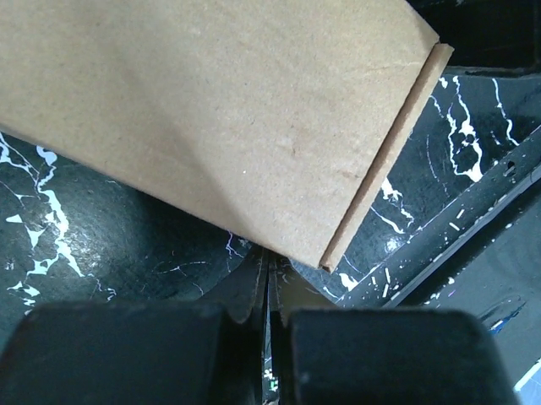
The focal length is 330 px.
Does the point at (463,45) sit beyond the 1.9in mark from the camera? Yes
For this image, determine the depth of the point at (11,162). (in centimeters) 12.0cm
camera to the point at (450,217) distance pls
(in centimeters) 22.3cm
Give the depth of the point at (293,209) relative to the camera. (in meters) 0.105m
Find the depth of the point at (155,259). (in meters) 0.144m
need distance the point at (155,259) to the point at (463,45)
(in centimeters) 14.5cm
